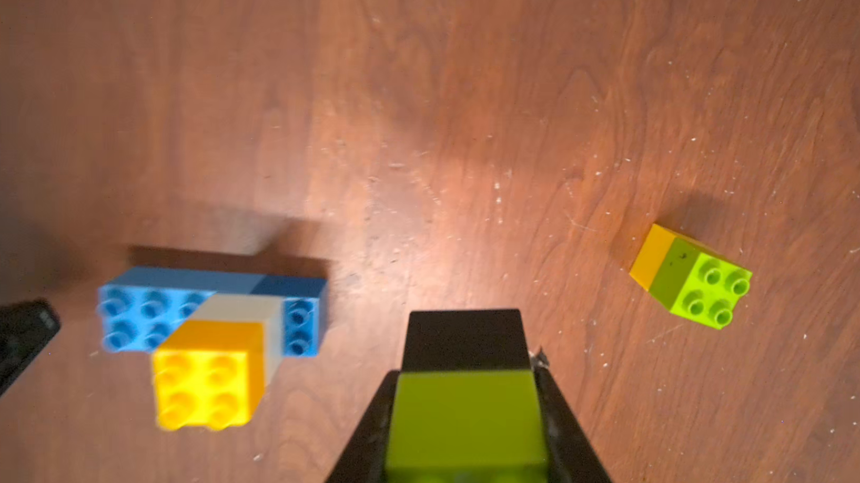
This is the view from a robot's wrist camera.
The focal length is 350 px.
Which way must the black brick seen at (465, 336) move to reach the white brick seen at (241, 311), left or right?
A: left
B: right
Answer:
A: left
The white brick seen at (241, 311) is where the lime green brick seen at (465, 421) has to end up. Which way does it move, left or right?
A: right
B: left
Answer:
B: left
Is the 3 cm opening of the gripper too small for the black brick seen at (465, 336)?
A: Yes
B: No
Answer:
B: No
